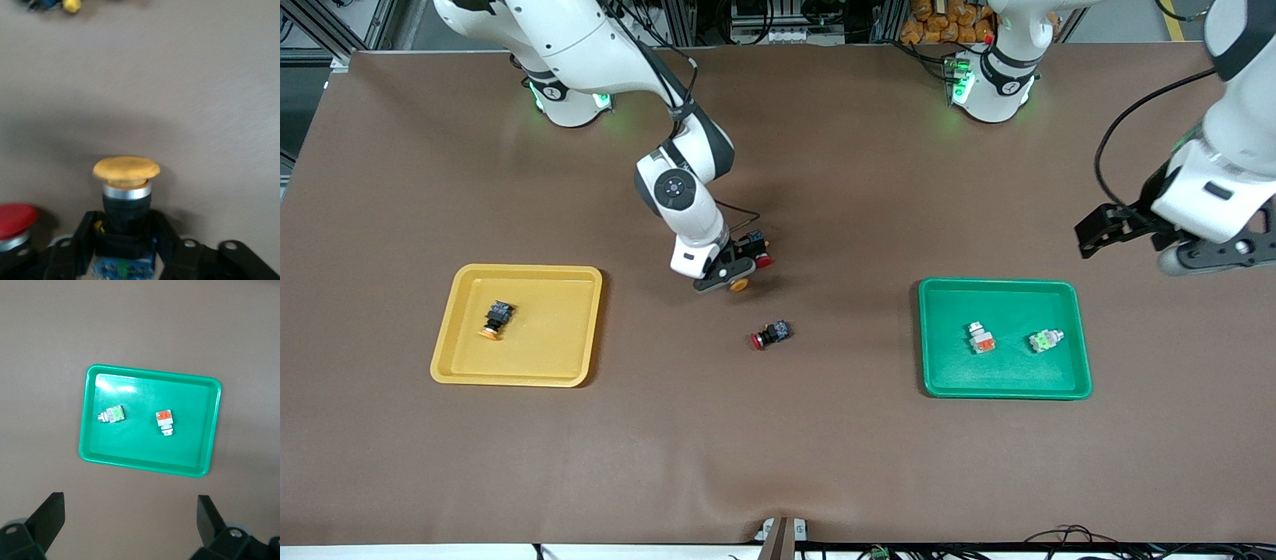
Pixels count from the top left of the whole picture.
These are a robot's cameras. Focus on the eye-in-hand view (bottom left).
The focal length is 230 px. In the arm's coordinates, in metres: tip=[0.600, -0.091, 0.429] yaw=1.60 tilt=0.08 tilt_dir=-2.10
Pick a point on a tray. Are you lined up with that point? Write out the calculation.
Tray: at (147, 463)
Going straight down, the gripper lands at: (153, 438)
Gap right in the image ≈ -0.017 m
Gap up in the image ≈ -0.065 m
Image right, in the arm's axes = (cos(yaw), sin(yaw)) = (cos(1.60), sin(1.60)) = (-0.029, 1.000)
Image up, in the arm's axes = (-sin(yaw), cos(yaw)) = (-1.000, -0.029)
Move = gap right * image right + gap up * image up = -0.017 * (-0.029, 1.000) + (-0.065) * (-1.000, -0.029) = (0.065, -0.015) m
Goal = tip + move = (0.600, -0.091) + (0.065, -0.015) = (0.665, -0.106) m
Length of the move = sqrt(0.065^2 + (-0.015)^2) = 0.067 m
Lined up (within 0.02 m)? 0.067 >= 0.02, so no
